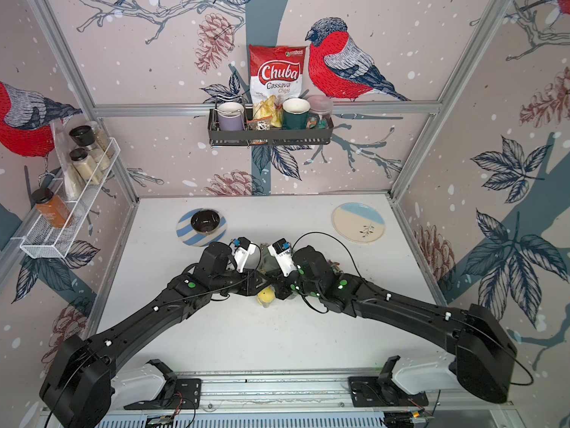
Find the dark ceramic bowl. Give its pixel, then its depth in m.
(204, 221), 1.095 m
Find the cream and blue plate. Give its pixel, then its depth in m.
(352, 221), 1.131 m
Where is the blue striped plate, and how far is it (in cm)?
(197, 227), 109.1 cm
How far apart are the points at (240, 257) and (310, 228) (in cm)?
48.1
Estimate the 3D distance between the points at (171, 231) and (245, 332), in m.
0.50
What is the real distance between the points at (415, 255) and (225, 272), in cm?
80.3
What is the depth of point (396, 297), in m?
0.53
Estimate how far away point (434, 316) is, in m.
0.47
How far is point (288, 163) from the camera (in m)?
1.20
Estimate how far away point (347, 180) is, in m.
1.25
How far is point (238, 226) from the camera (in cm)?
112.4
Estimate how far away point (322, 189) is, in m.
1.29
